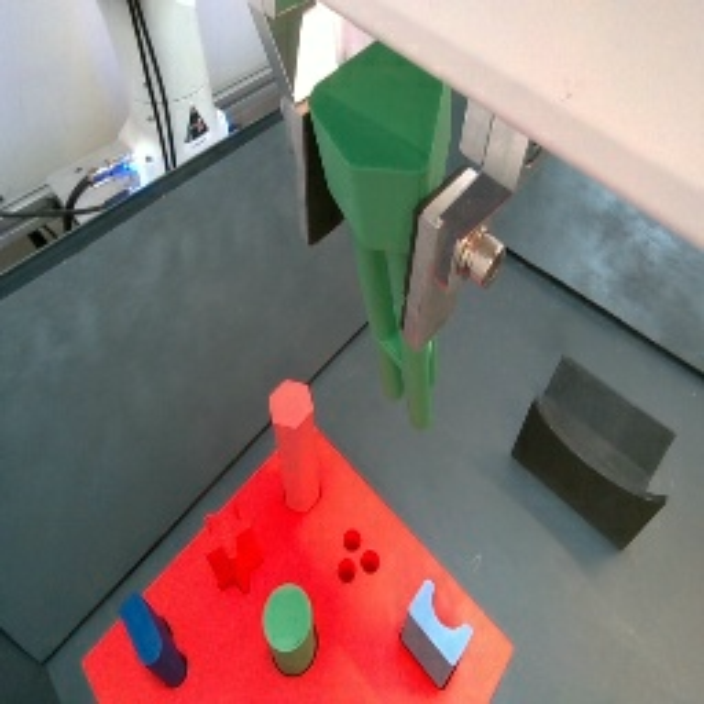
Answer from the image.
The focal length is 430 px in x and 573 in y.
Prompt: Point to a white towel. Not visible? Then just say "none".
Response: none

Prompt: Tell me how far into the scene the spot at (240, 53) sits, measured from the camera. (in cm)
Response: 98.4

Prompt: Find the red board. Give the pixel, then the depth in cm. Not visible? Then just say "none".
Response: (331, 611), 33.6 cm

